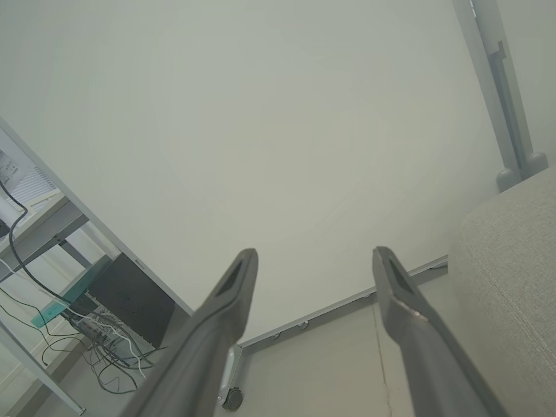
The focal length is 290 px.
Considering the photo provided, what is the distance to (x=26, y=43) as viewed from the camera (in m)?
0.666

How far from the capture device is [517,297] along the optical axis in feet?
0.866

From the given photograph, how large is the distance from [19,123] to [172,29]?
1.480 ft

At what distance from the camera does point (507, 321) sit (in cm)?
26.6

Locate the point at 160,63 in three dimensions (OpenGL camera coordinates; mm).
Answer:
(-244, 303, -648)

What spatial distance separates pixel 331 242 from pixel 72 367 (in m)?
2.382

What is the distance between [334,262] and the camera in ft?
2.601

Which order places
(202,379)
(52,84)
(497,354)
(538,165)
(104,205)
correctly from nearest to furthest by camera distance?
(202,379)
(497,354)
(538,165)
(52,84)
(104,205)

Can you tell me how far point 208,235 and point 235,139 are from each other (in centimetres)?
27.6

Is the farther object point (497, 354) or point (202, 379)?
point (497, 354)

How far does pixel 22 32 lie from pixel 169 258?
1.953 feet

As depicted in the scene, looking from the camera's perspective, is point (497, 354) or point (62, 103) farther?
point (62, 103)

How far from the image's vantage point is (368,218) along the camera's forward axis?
0.725 metres

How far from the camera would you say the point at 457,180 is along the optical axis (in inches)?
25.80

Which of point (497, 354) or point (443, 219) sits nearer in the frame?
point (497, 354)

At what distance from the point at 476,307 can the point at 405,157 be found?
0.408 m

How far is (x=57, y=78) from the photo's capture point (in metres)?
0.689

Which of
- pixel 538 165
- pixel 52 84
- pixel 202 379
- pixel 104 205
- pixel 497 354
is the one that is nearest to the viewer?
pixel 202 379

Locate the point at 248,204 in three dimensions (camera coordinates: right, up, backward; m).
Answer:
(-0.074, 0.010, -0.752)

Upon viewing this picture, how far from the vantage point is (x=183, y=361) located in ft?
0.212

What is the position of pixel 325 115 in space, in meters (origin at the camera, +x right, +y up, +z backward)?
(0.107, 0.207, -0.643)

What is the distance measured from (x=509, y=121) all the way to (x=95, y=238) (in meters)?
3.236

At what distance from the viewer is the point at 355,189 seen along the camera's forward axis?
0.699m
